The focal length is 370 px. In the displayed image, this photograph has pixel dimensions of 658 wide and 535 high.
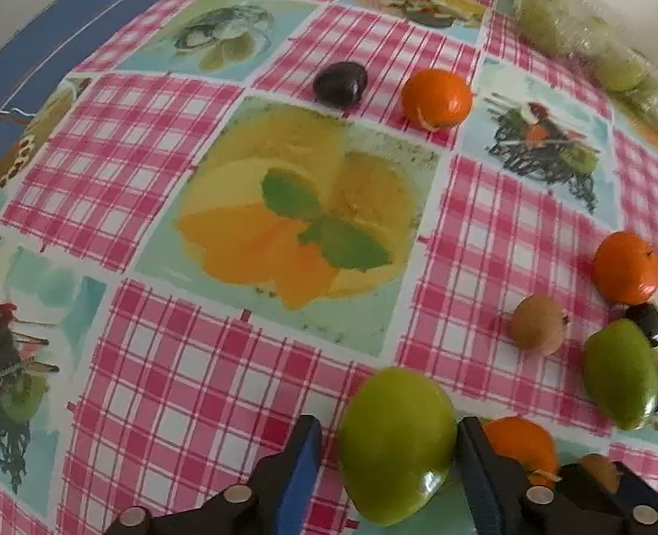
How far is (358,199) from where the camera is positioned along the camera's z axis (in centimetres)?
16.9

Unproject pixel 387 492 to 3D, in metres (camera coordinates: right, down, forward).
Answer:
(0.017, 0.070, 0.098)

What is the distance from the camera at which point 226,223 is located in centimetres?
16.0

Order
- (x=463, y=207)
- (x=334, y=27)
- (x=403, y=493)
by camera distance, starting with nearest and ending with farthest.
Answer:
1. (x=403, y=493)
2. (x=463, y=207)
3. (x=334, y=27)

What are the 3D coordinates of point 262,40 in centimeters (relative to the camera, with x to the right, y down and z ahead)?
(-5.1, -15.9, 21.9)

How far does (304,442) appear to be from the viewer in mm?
93

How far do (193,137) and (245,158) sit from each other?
36 millimetres

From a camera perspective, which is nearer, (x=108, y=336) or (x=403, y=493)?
(x=403, y=493)

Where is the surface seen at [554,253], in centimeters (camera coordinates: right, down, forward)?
(11.7, -1.1, 16.7)

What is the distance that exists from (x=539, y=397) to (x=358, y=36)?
0.833 ft

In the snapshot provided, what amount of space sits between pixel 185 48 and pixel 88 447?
0.248m

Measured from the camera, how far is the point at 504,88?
0.217 m

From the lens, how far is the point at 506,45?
0.243m

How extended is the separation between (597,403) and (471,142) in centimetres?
15.5

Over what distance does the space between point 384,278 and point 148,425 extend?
0.380 feet

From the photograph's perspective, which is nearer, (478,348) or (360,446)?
(360,446)

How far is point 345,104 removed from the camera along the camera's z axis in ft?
0.605

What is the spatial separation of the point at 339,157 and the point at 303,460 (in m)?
0.140

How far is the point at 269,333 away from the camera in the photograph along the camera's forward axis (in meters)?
0.142

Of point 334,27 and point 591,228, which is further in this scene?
point 334,27

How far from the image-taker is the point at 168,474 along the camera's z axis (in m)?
0.116

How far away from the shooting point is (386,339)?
0.471 ft

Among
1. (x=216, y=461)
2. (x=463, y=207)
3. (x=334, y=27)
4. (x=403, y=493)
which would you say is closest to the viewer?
(x=403, y=493)
